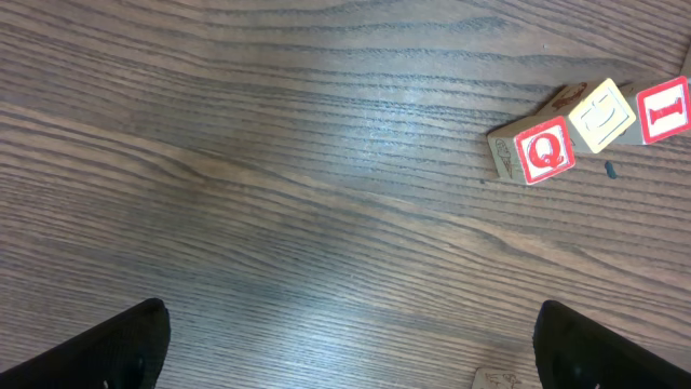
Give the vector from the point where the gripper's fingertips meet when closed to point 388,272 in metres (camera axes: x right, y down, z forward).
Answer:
(0.027, 0.016, 0.132)

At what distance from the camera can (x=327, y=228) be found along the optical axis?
21.8cm

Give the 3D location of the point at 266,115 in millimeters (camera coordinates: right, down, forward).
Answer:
(-47, -46, 202)

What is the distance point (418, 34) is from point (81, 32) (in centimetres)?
18.4

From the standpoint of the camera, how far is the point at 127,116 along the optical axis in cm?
19.5

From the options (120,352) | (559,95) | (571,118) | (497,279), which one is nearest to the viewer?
(120,352)

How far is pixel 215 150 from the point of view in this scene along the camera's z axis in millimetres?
203

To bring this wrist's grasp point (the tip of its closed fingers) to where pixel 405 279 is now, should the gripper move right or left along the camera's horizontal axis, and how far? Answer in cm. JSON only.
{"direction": "right", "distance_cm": 3.9}

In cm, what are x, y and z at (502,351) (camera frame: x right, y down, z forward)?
(11.0, 11.1, 24.8)

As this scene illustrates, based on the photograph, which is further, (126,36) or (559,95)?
(559,95)

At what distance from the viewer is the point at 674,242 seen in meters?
0.244

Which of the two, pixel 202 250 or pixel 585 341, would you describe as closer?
pixel 585 341

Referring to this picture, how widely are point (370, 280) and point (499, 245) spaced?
88 mm

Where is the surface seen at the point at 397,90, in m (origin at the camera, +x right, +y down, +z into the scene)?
(0.030, -0.062, 0.207)

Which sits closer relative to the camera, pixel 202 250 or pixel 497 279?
pixel 202 250

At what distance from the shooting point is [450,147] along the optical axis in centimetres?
21.6

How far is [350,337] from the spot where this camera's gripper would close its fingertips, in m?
0.152

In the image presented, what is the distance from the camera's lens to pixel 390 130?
21.0cm

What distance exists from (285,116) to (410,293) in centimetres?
13.8

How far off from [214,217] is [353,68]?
4.74 inches

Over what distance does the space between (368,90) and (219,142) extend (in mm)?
92

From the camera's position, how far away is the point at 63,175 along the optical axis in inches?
7.78

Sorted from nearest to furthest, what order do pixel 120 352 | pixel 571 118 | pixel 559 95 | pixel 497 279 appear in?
pixel 120 352 → pixel 571 118 → pixel 559 95 → pixel 497 279

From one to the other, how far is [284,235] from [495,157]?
0.139 metres

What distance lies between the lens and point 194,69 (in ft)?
0.636

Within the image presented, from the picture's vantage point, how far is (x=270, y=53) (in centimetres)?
19.6

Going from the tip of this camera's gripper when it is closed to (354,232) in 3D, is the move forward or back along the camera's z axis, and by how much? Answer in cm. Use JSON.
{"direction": "forward", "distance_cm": 12.5}
